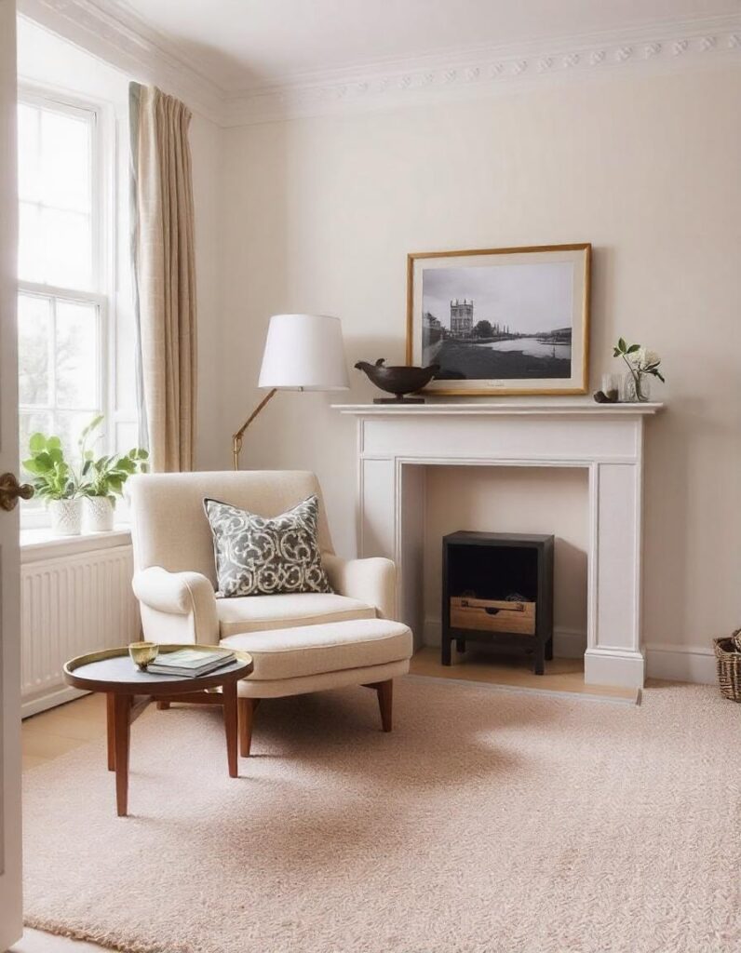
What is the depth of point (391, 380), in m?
4.262
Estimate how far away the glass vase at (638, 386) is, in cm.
393.6
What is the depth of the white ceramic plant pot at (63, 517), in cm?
373.6
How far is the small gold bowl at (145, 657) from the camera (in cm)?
268.0
